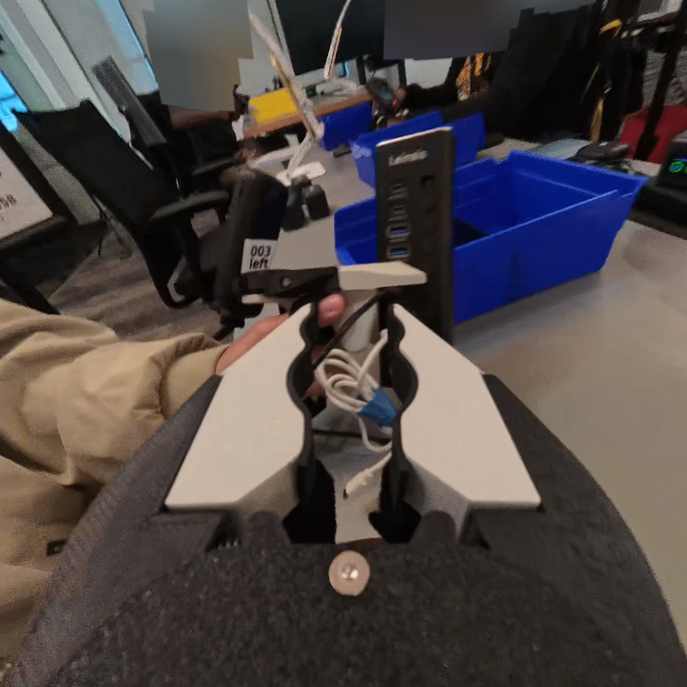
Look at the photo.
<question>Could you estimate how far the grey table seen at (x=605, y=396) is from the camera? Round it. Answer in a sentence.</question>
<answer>The distance from the camera to the grey table seen at (x=605, y=396) comes out to 27 cm.</answer>
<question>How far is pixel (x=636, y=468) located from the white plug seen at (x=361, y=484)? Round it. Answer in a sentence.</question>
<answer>The 3D distance between pixel (x=636, y=468) and the white plug seen at (x=361, y=484) comes to 20 cm.</answer>
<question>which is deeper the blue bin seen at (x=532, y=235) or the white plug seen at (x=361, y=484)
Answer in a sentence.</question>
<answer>Between the blue bin seen at (x=532, y=235) and the white plug seen at (x=361, y=484), the one lying at greater depth is the blue bin.</answer>
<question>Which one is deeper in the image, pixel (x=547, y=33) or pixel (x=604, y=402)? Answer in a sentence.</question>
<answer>In terms of distance to the camera, between pixel (x=604, y=402) and pixel (x=547, y=33) the larger belongs to pixel (x=547, y=33).</answer>
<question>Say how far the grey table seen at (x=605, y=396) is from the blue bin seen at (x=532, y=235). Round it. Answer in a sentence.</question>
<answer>The distance of the grey table seen at (x=605, y=396) from the blue bin seen at (x=532, y=235) is about 16 cm.</answer>
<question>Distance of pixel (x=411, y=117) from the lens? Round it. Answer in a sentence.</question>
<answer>In this image, the depth of pixel (x=411, y=117) is roughly 100 cm.</answer>
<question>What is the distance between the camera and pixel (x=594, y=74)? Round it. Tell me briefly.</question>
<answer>Along the camera's viewing axis, pixel (x=594, y=74) is 99 cm out.</answer>
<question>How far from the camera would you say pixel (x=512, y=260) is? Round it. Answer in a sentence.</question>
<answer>The estimated depth of pixel (x=512, y=260) from the camera is 34 cm.</answer>
